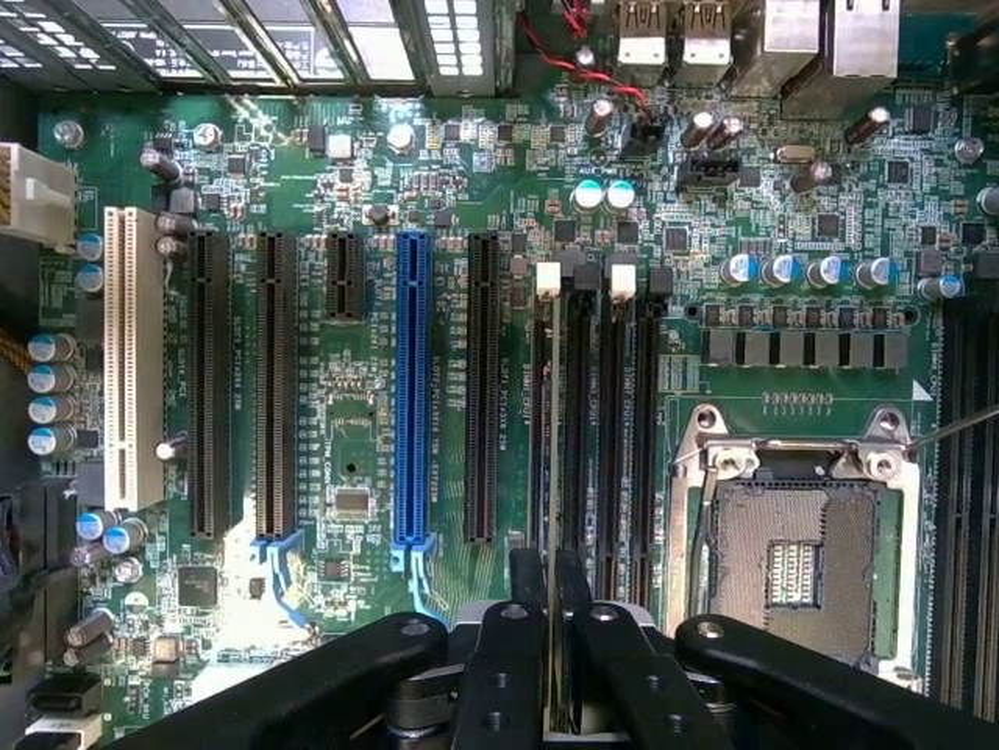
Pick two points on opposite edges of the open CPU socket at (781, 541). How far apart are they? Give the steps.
True span: about 7.7 cm
Opposite edges: (668, 538), (916, 546)
Span in the image = sqrt((916 - 668)^2 + (546 - 538)^2) = 248 px
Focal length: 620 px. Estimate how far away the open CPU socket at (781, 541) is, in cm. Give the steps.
Depth = focal length * true span / span in the image = 620 * 7.7 / 248 = 19.2 cm
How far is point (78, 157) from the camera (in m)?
0.184
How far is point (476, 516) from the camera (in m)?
0.181
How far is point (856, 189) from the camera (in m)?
0.184
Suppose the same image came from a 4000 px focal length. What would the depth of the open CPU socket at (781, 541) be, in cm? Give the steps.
Depth = focal length * true span / span in the image = 4000 * 7.7 / 248 = 124.2 cm
